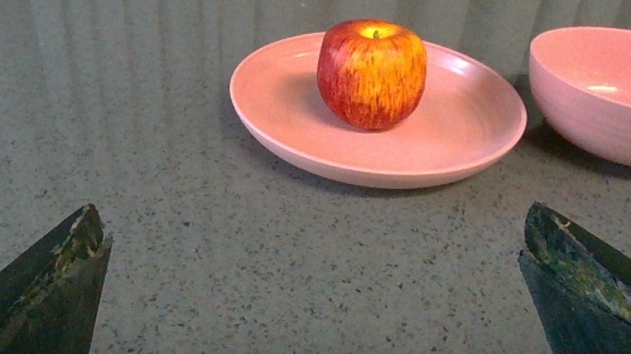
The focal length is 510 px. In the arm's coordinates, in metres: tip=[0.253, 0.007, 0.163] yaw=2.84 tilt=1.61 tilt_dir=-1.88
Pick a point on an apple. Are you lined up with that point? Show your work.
Apple: at (372, 74)
Going straight down, the gripper lands: below the image
Error right in the image ≈ 0.061 m
Error up in the image ≈ 0.196 m
Image right, in the arm's axes = (cos(yaw), sin(yaw)) = (cos(2.84), sin(2.84)) = (-0.955, 0.297)
Image up, in the arm's axes = (-sin(yaw), cos(yaw)) = (-0.297, -0.955)
Move = error right · image right + error up · image up = 0.061 · (-0.955, 0.297) + 0.196 · (-0.297, -0.955) = (-0.116, -0.169) m
New position = tip + move = (0.253, 0.007) + (-0.116, -0.169) = (0.137, -0.162) m
Distance to move = √((-0.116)² + (-0.169)²) = 0.205 m
Lined up (within 0.02 m)? 0.205 ≥ 0.02, so no
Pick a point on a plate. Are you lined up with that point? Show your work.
Plate: at (285, 124)
Going straight down, the gripper lands: below the image
Error right in the image ≈ 0.012 m
Error up in the image ≈ 0.217 m
Image right, in the arm's axes = (cos(yaw), sin(yaw)) = (cos(2.84), sin(2.84)) = (-0.955, 0.297)
Image up, in the arm's axes = (-sin(yaw), cos(yaw)) = (-0.297, -0.955)
Move = error right · image right + error up · image up = 0.012 · (-0.955, 0.297) + 0.217 · (-0.297, -0.955) = (-0.076, -0.204) m
New position = tip + move = (0.253, 0.007) + (-0.076, -0.204) = (0.177, -0.197) m
Distance to move = √((-0.076)² + (-0.204)²) = 0.218 m
Lined up (within 0.02 m)? 0.218 ≥ 0.02, so no
